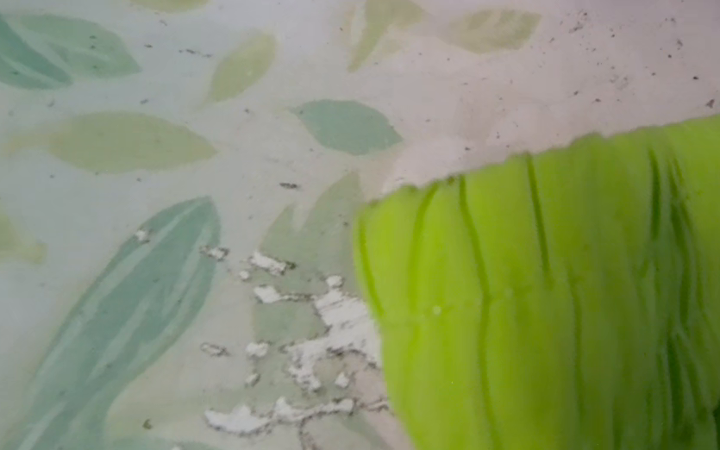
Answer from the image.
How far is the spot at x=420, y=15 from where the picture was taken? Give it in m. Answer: about 0.174 m
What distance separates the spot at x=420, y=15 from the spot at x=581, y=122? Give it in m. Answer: about 0.057 m
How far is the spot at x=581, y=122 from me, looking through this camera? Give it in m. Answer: about 0.155 m
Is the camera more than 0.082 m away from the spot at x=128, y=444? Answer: yes
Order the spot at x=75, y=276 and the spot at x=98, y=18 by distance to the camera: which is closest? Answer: the spot at x=75, y=276
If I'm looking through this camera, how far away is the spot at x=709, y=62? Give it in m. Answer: about 0.161 m
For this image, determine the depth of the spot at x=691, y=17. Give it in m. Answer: about 0.168 m
